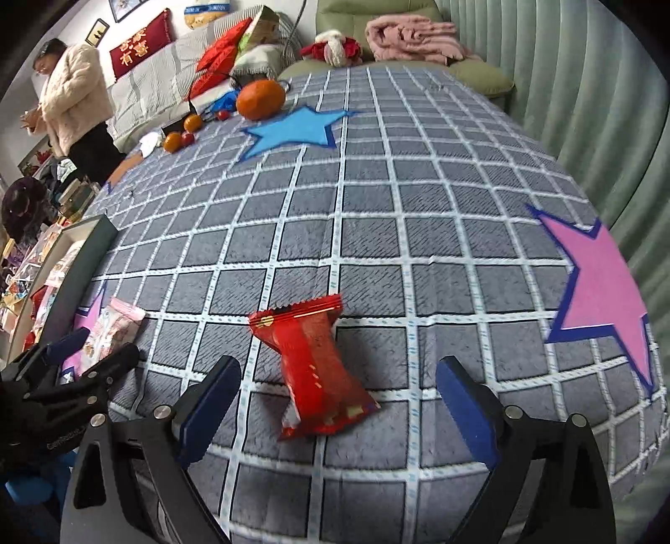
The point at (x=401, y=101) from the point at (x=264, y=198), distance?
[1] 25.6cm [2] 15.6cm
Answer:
1
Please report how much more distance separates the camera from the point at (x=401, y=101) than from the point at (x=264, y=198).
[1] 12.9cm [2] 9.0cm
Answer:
2
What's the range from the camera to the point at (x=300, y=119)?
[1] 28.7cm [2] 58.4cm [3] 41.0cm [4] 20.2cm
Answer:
1
